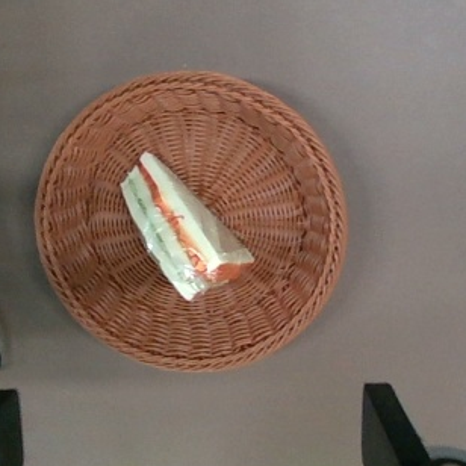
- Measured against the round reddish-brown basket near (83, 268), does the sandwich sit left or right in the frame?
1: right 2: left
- 1
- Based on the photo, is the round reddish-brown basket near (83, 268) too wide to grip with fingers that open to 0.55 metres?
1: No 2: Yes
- 1
